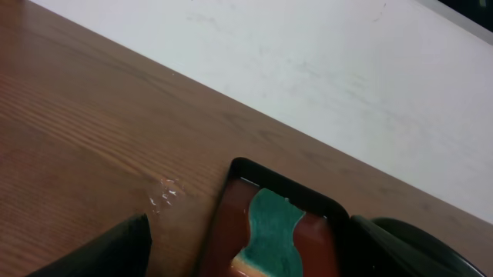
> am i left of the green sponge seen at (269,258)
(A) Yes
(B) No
A
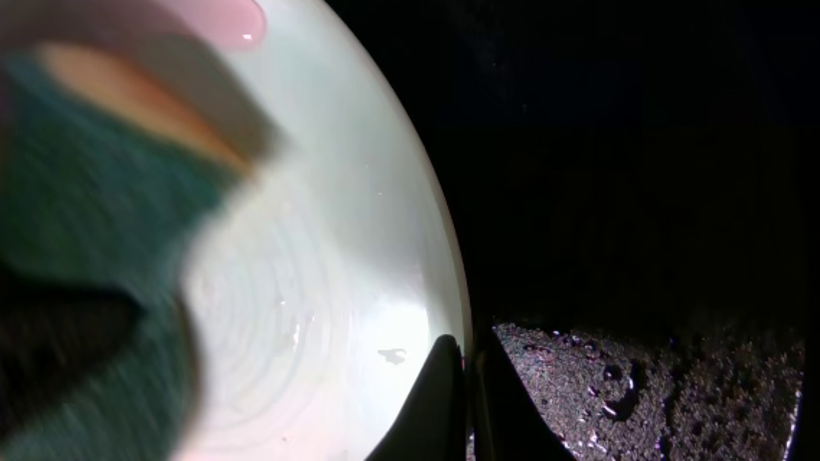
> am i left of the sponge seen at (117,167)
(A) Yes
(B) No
B
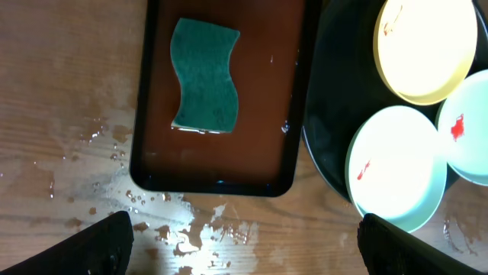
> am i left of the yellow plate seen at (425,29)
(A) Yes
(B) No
A
